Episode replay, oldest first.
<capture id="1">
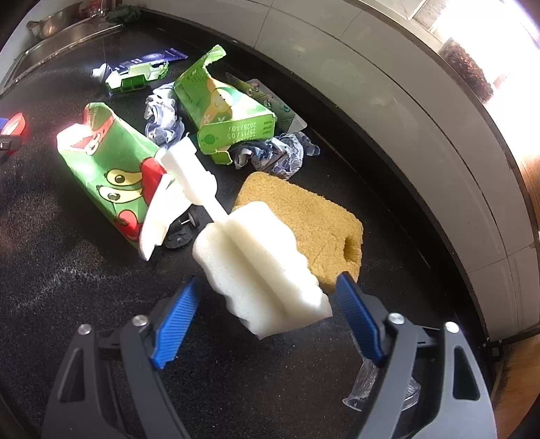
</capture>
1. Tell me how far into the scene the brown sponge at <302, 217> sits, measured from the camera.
14.8 centimeters
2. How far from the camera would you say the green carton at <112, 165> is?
10.0 centimeters
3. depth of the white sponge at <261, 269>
10.1 centimeters
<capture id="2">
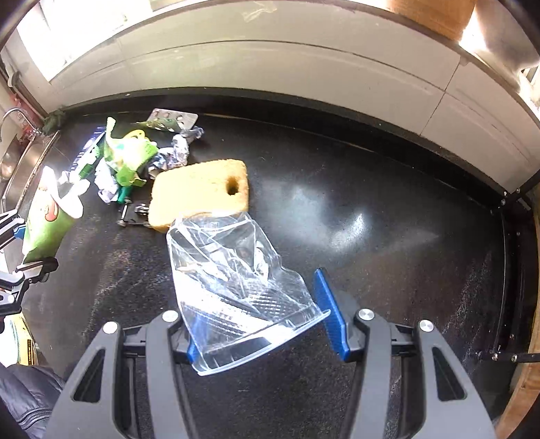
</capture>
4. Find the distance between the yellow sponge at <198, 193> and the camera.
19.7 centimeters
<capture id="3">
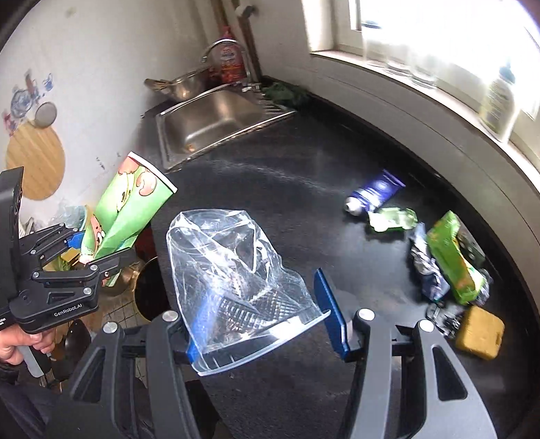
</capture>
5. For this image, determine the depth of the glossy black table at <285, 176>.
41.4 centimeters
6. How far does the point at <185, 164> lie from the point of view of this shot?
49.6 centimeters
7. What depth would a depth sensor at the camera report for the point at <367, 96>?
37.7 centimeters
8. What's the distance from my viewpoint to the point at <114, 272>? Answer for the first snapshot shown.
11.5 centimeters
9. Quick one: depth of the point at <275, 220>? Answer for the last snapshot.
35.7 centimeters
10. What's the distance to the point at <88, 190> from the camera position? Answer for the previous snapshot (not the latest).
25.4 centimeters
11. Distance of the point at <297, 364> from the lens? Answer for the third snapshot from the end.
13.1 centimeters
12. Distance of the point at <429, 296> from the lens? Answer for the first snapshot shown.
20.7 centimeters
